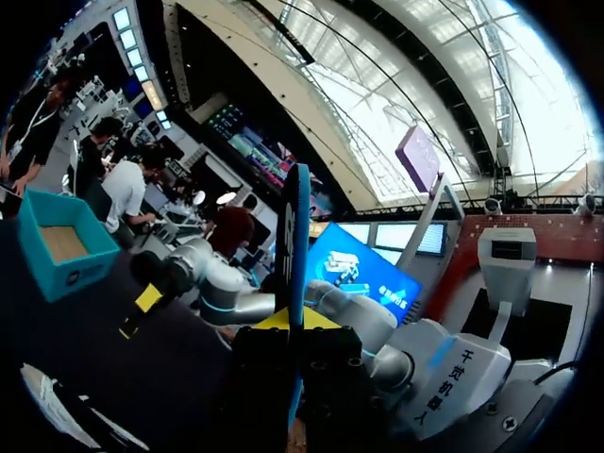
Prompt: Which one's further back, pixel (168, 370) or pixel (242, 136)?
Response: Farther: pixel (242, 136)

Prompt: Could you estimate how far pixel (146, 131) is from the camera?
Response: Pixel (146, 131) sits about 5.06 m away.

Prompt: Could you estimate how far pixel (407, 191) is from the camera?
Response: It's 5.05 m away.

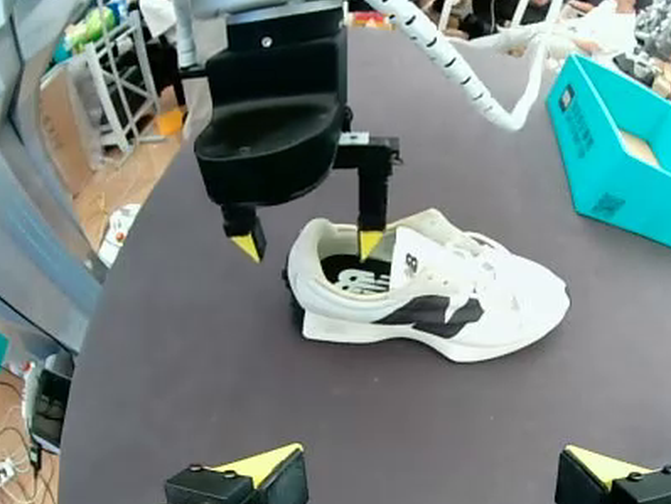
Prompt: Which one's further back, pixel (194, 309) or pixel (469, 218)?
Response: Farther: pixel (469, 218)

Prompt: Could you estimate how far pixel (270, 83) is from the camera?
Response: Pixel (270, 83) sits about 0.17 m away.

Prompt: Could you estimate how far pixel (622, 285) is from the camera?
Response: It's 0.38 m away.

